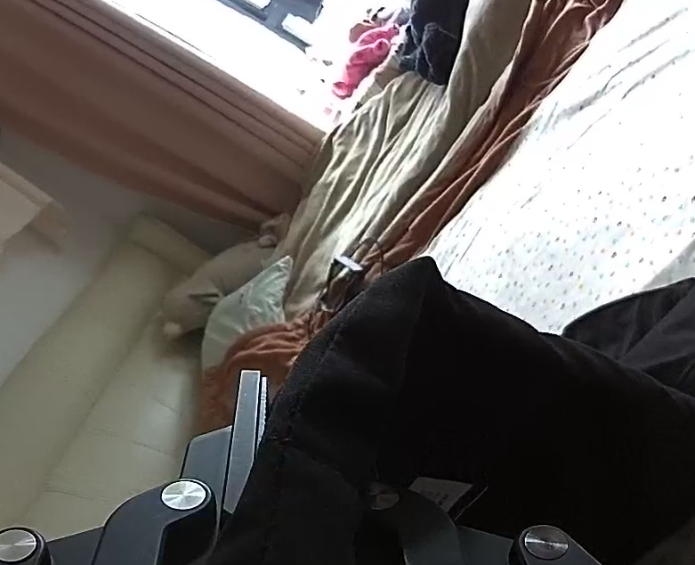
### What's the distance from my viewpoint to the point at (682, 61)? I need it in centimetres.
~55.3 cm.

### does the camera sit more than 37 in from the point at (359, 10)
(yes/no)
Yes.

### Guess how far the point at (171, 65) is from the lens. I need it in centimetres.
~170.0 cm.

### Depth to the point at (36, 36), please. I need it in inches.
~64.6 in.

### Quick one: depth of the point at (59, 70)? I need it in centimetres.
~172.4 cm.

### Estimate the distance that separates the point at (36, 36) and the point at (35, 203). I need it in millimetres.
~642 mm.

